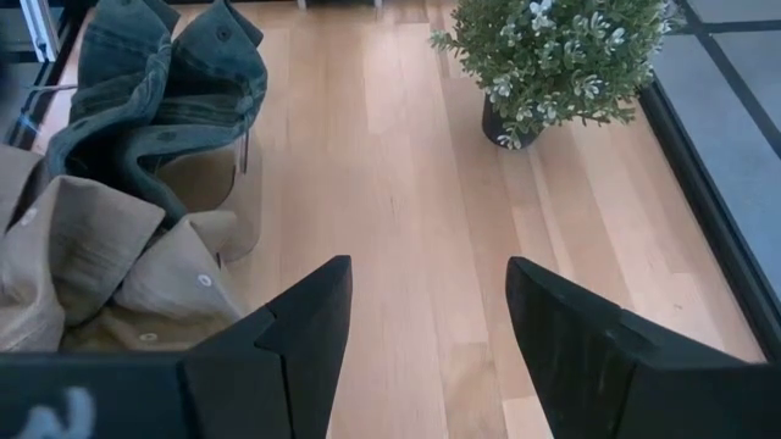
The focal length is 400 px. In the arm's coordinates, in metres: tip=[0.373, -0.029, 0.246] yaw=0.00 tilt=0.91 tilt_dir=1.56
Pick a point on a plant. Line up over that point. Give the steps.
Plant: at (555, 55)
Where the gripper would land: (393, 404)
Error right in the image: about 0.118 m
Error up in the image: about 0.223 m
Image right, in the arm's axes = (cos(yaw), sin(yaw)) = (cos(0.00), sin(0.00)) = (1.000, 0.000)
Image up, in the arm's axes = (-sin(yaw), cos(yaw)) = (0.000, 1.000)
Move = error right * image right + error up * image up = 0.118 * (1.000, 0.000) + 0.223 * (0.000, 1.000) = (0.118, 0.223) m
Goal = tip + move = (0.373, -0.029) + (0.118, 0.223) = (0.491, 0.194) m
Length of the move = sqrt(0.118^2 + 0.223^2) = 0.252 m
Lined up before moving (within 0.02 m)? 0.252 >= 0.02, so no
